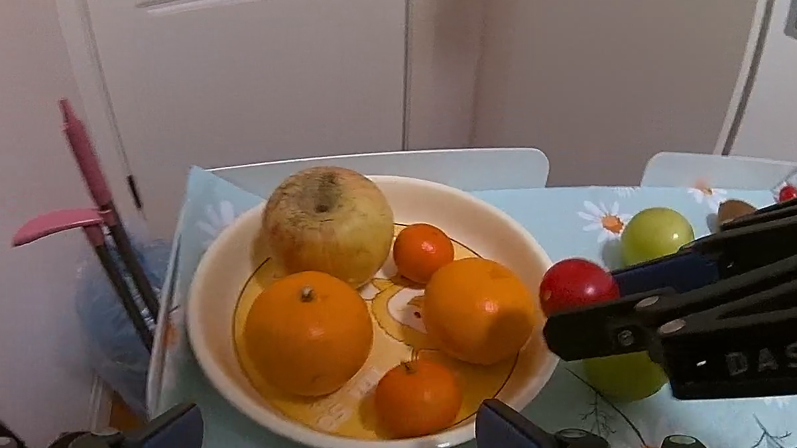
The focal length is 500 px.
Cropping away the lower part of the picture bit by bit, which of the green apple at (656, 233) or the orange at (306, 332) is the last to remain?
the green apple

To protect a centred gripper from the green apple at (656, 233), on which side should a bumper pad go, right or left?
right

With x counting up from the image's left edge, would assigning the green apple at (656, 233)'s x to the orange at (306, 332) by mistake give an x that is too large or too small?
too large

